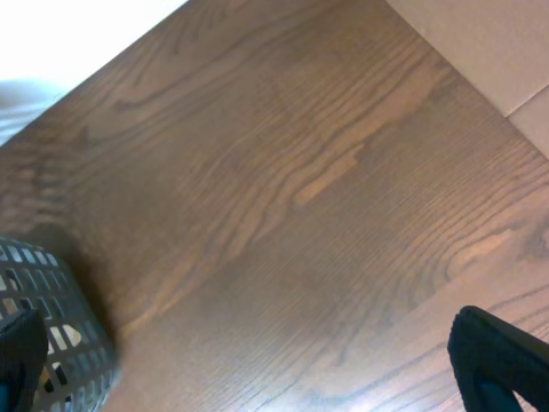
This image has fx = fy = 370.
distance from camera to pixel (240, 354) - 463 millimeters.
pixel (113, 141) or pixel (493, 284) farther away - Pixel (113, 141).
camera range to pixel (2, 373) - 63 millimeters.
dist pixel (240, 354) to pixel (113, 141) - 343 millimeters.
